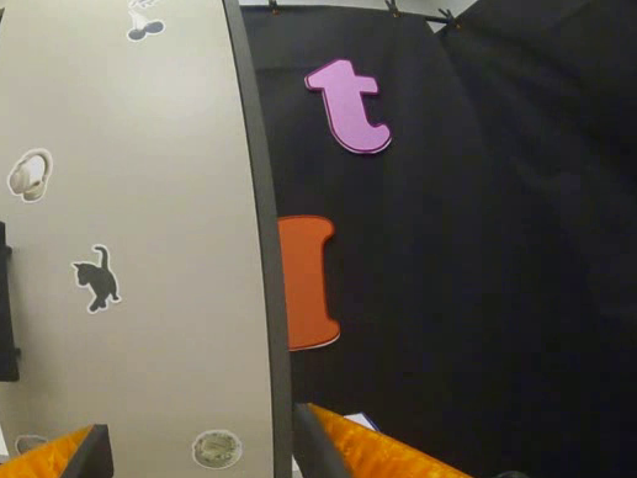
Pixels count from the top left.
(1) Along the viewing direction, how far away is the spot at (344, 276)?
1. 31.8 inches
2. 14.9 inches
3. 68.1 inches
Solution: 1.
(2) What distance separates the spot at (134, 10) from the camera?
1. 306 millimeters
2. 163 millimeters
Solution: 1.
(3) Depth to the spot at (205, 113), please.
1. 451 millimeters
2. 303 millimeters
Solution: 2.
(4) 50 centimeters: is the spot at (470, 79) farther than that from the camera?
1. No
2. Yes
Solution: 2.
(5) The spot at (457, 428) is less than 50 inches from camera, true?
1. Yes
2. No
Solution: 1.
